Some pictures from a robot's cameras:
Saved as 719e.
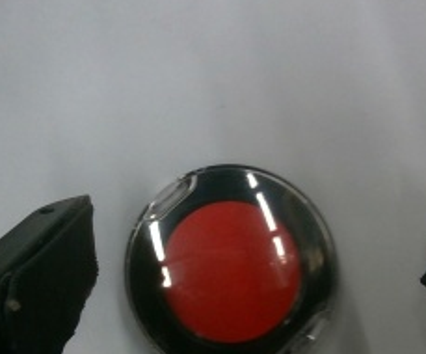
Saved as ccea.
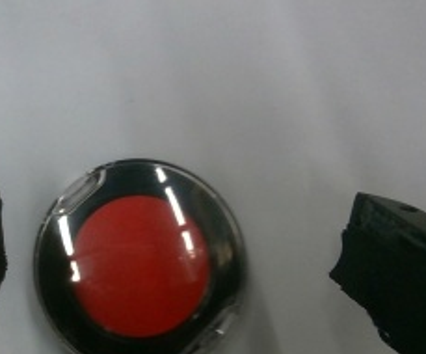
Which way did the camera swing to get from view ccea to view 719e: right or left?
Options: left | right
left

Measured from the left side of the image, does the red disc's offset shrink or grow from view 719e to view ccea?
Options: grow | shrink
shrink

